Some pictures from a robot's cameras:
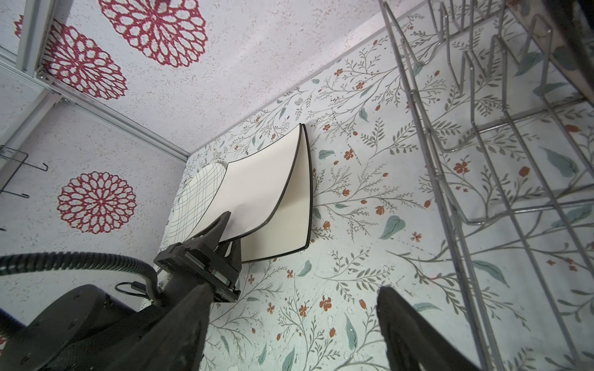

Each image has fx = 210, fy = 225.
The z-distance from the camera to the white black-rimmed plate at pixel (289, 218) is 13.9 inches.
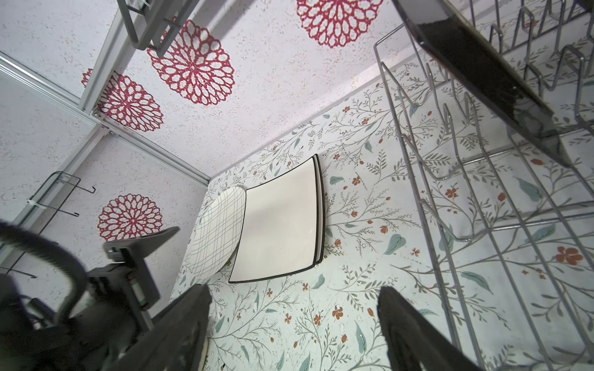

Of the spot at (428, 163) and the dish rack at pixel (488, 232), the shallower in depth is the dish rack at pixel (488, 232).
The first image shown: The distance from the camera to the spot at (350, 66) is 16.2 inches.
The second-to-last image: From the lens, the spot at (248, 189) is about 15.5 inches away.
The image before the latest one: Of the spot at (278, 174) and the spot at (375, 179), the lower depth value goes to the spot at (375, 179).
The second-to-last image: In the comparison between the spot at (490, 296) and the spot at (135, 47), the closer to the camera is the spot at (490, 296).
